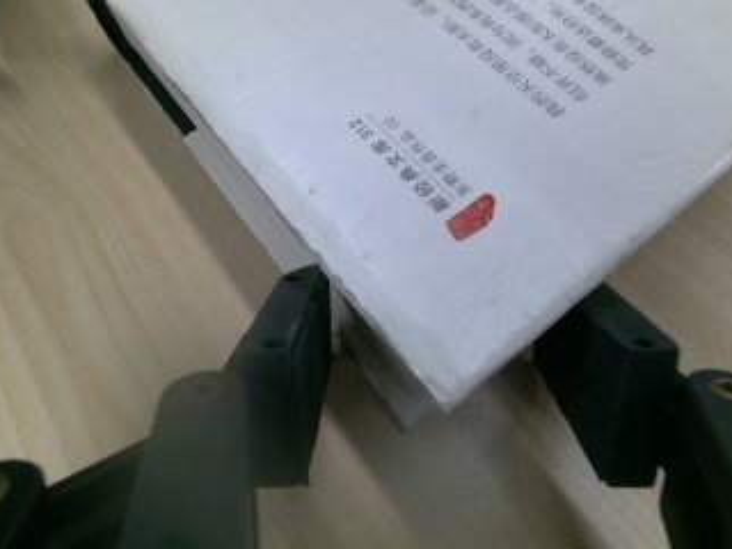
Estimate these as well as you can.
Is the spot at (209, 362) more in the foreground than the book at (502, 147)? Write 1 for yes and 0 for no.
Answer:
0
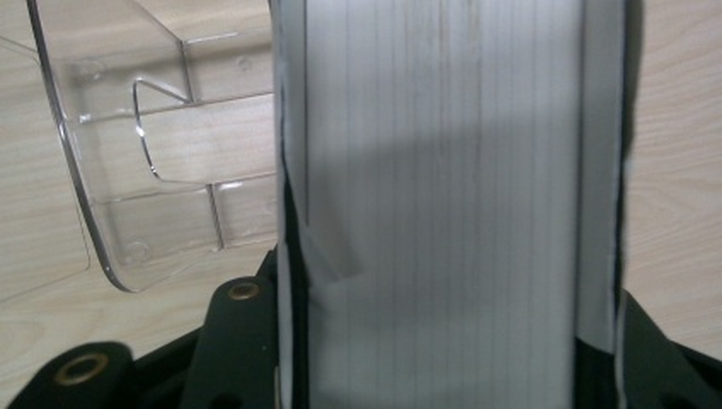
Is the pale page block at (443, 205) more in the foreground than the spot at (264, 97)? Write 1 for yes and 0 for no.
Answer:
1
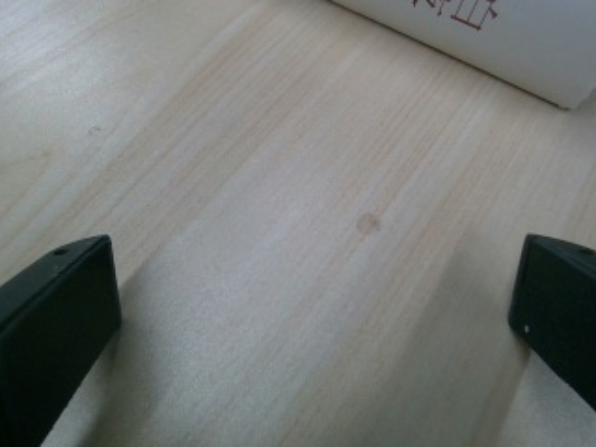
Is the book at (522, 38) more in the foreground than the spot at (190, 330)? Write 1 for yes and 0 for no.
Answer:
0
